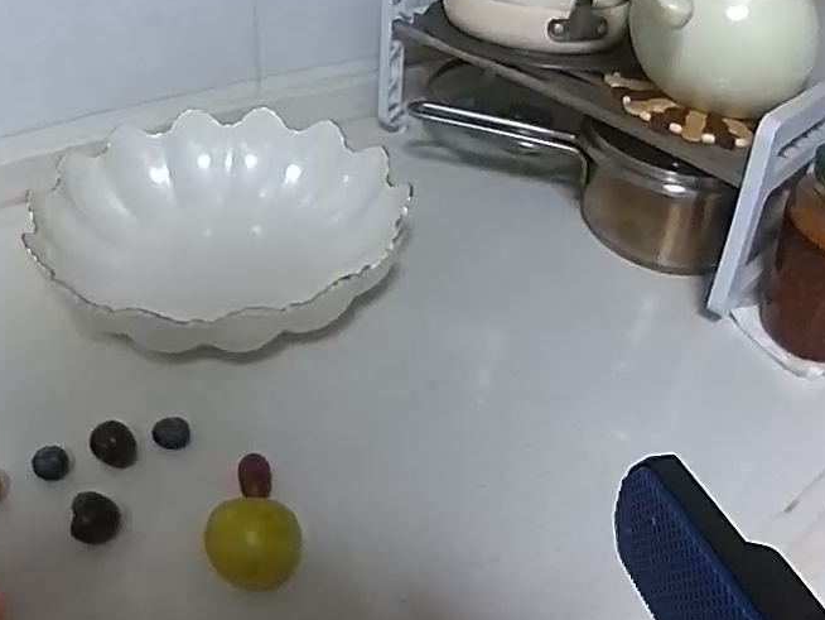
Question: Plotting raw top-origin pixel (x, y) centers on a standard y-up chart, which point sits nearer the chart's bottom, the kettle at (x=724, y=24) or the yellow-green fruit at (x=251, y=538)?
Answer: the kettle

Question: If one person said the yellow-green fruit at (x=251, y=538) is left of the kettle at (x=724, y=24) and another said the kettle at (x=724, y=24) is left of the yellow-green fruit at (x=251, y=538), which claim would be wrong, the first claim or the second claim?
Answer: the second claim

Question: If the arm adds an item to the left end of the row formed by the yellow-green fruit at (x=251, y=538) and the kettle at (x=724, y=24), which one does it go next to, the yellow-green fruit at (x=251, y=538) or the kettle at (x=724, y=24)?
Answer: the yellow-green fruit

